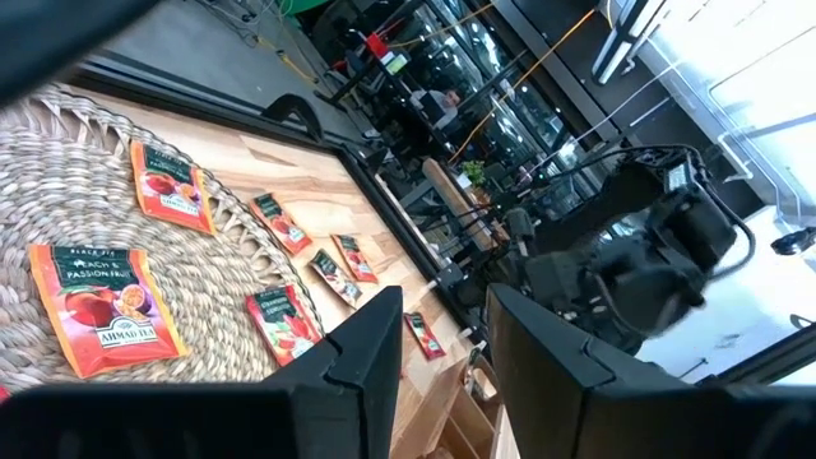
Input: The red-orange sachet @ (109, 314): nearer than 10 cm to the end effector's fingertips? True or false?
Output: False
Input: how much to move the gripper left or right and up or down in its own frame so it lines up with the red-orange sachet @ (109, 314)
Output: 17.3 cm to the left, 6.1 cm down
